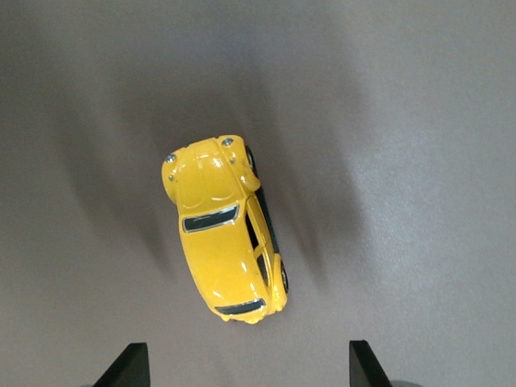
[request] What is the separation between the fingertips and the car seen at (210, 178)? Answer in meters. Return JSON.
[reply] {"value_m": 0.081}
